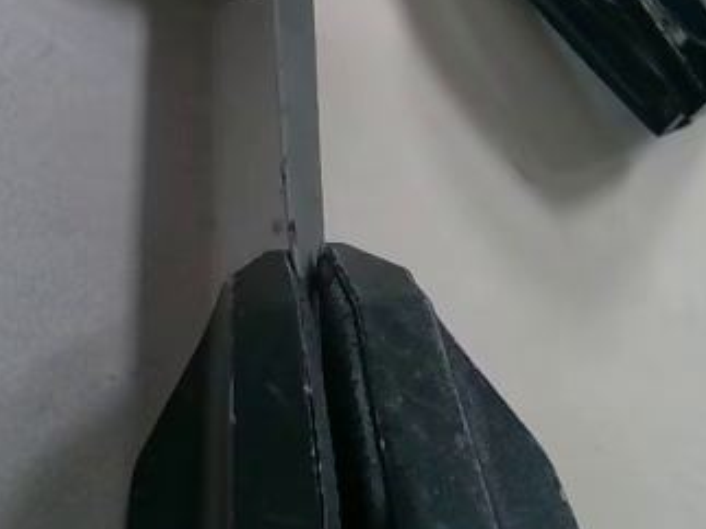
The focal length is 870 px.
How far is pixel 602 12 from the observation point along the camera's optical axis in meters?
0.16

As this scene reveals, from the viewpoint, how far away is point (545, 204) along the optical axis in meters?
0.16

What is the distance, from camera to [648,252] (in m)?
0.16

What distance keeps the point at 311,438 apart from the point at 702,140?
0.14 m

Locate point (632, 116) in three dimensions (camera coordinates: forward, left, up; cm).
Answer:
(17.4, -5.4, 2.9)

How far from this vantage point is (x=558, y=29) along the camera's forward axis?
16.2 centimetres

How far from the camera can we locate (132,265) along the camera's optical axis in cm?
11.2

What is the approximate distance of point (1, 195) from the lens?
0.10 meters

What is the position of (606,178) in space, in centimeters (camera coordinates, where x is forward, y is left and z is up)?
(16.6, -4.6, 1.6)

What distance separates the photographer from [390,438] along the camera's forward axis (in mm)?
66

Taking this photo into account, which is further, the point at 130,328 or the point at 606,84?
the point at 606,84

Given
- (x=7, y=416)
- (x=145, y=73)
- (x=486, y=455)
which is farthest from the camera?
(x=145, y=73)

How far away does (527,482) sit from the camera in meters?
0.07

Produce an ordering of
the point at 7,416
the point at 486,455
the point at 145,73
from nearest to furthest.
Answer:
the point at 486,455, the point at 7,416, the point at 145,73

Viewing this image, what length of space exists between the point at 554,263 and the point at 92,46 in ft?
0.28

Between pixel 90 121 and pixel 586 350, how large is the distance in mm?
88

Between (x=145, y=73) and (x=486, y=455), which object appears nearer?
(x=486, y=455)

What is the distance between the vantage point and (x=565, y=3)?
158 millimetres

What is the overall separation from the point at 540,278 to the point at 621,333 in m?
0.02

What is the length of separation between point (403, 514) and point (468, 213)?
95 millimetres

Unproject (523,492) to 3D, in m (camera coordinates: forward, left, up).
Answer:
(0.066, -0.012, -0.017)

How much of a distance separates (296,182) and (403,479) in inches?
2.47
